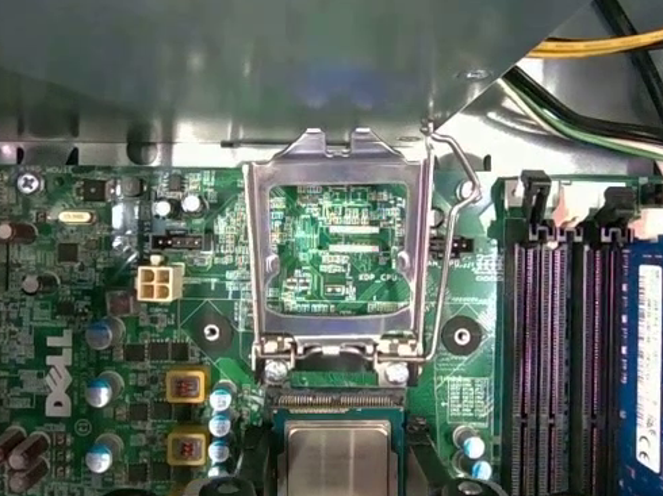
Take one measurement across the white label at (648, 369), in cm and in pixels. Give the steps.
Real size ≈ 5.4 cm
Endpoints: (648, 468), (650, 265)
Apparent size = sqrt((650 - 648)^2 + (468 - 265)^2) = 203 px
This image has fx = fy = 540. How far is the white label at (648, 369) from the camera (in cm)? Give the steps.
Distance from the camera = focal length * real size / apparent size = 540 * 5.4 / 203 = 14.4 cm
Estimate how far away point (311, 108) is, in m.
0.122
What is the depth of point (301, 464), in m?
0.151
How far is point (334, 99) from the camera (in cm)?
11.4
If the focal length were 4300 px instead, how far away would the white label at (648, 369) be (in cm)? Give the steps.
Distance from the camera = focal length * real size / apparent size = 4300 * 5.4 / 203 = 114.4 cm
